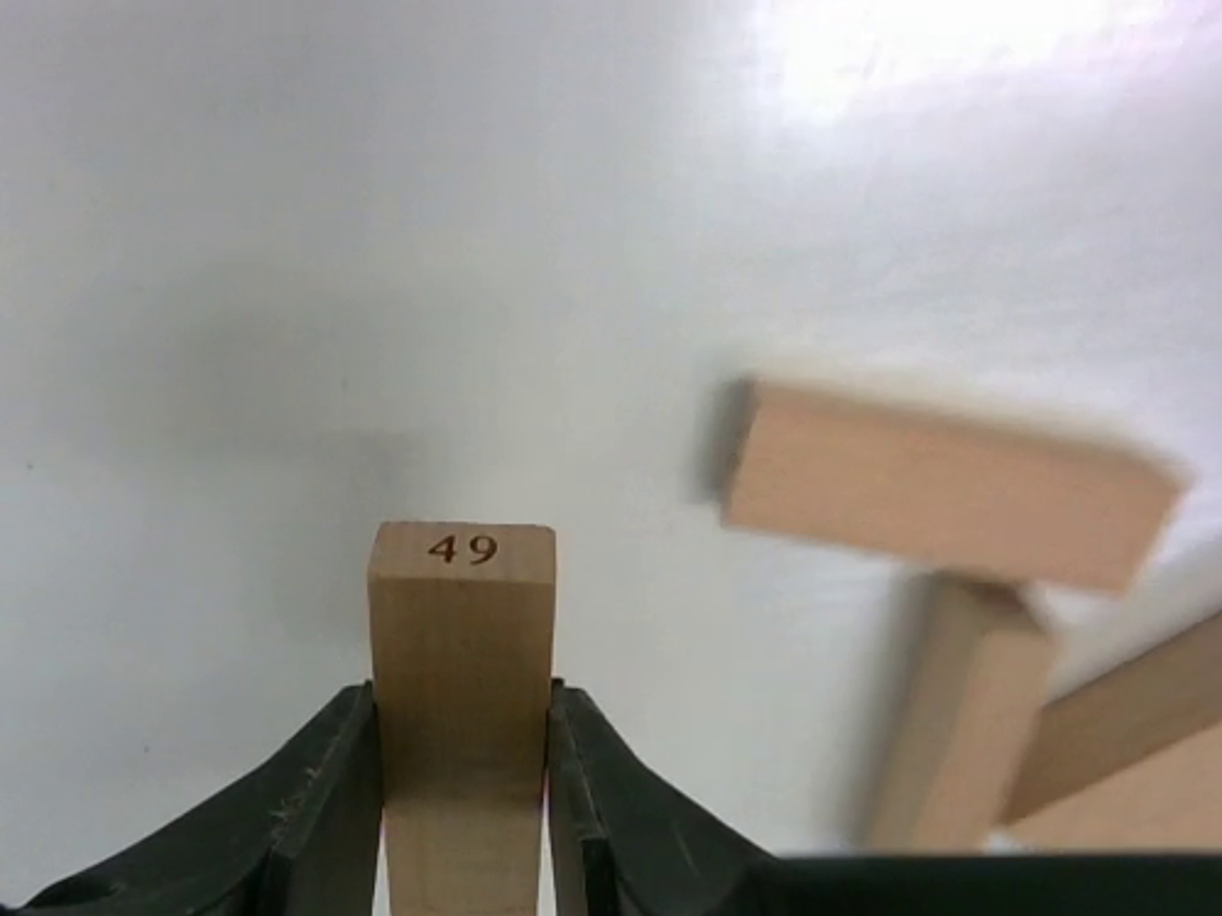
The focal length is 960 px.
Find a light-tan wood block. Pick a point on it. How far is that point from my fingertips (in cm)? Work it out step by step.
Where the fingertips would meet: at (462, 704), depth: about 14.9 cm
Light-tan wood block: at (978, 687), depth: about 17.6 cm
Forward = object depth - fingertip depth = 17.6 - 14.9 = 2.7 cm
Right of the fingertips: about 9.4 cm
Down from the fingertips: about 0.0 cm
Straight-line distance = sqrt(forward^2 + right^2 + down^2) = sqrt(2.7^2 + 9.4^2 + 0.0^2) = 9.8 cm
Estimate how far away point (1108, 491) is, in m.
0.165
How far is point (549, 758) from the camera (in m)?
0.126
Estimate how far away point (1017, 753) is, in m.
0.181
